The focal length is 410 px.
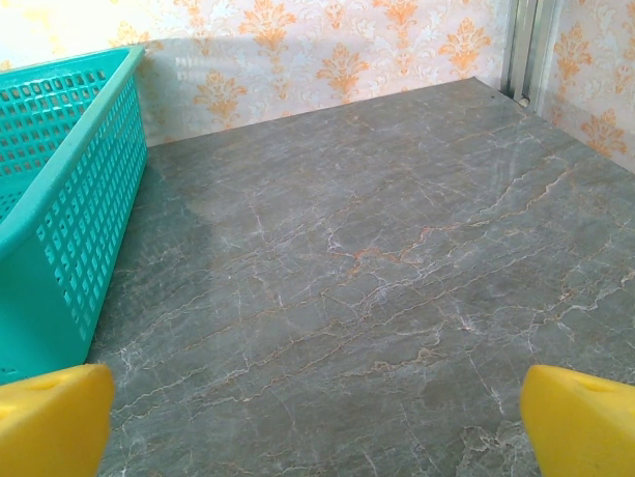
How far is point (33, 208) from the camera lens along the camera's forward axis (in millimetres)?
159

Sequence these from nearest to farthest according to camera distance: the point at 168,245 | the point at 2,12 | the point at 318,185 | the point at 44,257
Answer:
the point at 44,257 → the point at 168,245 → the point at 318,185 → the point at 2,12

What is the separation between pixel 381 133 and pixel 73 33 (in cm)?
32.4

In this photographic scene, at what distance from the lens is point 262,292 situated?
0.252 metres

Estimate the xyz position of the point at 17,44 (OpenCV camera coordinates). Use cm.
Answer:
(-29.9, -19.4, 39.7)

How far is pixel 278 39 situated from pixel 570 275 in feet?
1.177

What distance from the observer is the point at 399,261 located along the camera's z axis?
10.04 inches

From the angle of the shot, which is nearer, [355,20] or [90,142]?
[90,142]

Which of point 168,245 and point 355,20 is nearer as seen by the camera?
point 168,245

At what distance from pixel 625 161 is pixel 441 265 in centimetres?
25.7

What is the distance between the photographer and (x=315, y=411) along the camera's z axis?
0.188 metres

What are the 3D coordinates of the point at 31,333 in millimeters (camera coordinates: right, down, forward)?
(-129, 43, 181)

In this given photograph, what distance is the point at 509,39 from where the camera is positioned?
1.493 ft

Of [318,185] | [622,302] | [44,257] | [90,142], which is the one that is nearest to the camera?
[44,257]

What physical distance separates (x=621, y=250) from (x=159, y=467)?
0.886ft

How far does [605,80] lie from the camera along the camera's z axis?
373 millimetres

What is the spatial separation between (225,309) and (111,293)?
3.46 inches

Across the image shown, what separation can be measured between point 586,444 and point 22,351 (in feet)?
0.705

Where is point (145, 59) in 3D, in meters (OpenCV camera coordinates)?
(-0.181, -0.188, 0.421)

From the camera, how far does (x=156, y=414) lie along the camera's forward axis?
7.81 inches

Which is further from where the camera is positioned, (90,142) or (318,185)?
(318,185)

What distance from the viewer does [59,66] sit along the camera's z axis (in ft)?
1.269

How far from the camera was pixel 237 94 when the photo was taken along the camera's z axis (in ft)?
1.493
